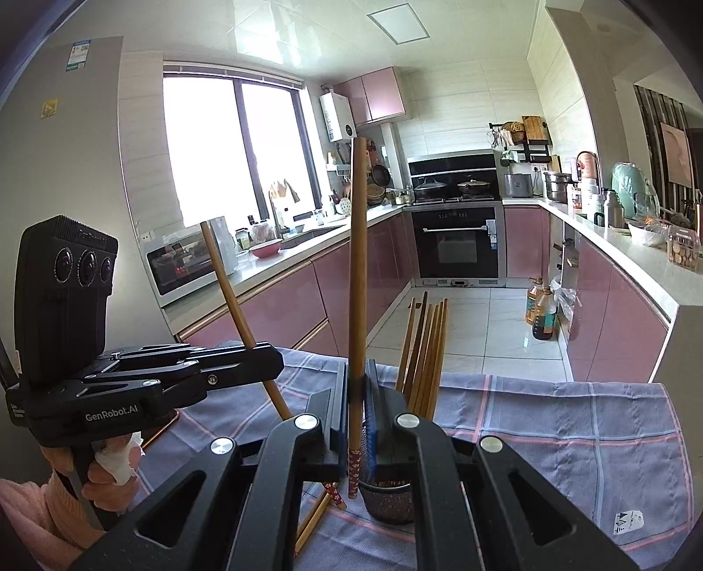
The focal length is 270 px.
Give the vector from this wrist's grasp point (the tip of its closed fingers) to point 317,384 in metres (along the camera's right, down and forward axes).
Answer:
(-0.063, 0.100, 0.316)

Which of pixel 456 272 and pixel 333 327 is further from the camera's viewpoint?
pixel 456 272

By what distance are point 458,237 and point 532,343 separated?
3.761 feet

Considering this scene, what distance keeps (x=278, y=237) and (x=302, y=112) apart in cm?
138.5

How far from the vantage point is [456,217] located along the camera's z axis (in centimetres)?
210.4

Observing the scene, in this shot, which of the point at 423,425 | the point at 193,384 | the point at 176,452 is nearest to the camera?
the point at 423,425

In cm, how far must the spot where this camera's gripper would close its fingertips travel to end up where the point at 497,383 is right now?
30.3

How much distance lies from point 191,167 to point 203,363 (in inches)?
65.78

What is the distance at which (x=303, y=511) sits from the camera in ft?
0.772

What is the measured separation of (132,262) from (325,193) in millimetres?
2077

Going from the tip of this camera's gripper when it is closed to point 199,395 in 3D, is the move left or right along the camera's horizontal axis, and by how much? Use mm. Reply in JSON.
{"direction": "left", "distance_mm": 75}

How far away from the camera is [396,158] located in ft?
8.319

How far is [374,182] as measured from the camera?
2.659 m

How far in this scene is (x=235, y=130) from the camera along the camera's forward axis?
1.494 meters

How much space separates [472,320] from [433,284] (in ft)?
2.389

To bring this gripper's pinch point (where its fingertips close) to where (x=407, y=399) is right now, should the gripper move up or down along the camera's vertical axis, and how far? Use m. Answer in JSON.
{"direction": "down", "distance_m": 0.051}

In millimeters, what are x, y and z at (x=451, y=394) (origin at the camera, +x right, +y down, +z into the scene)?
(139, 128, 349)

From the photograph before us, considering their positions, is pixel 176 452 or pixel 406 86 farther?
pixel 406 86

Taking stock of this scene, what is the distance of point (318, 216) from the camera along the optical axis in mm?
2131

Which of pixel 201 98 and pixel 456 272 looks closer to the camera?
pixel 201 98

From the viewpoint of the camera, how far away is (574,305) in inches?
43.12

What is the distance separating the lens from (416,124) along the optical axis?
231.3 centimetres

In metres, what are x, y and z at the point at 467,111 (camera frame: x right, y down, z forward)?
(1.133, -1.920, 2.000)

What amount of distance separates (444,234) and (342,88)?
1.910 m

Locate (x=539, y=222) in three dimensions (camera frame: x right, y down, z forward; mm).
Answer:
(1524, -668, 1749)

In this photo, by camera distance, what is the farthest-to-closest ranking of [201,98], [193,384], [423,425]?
1. [201,98]
2. [193,384]
3. [423,425]

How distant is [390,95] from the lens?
2.038 meters
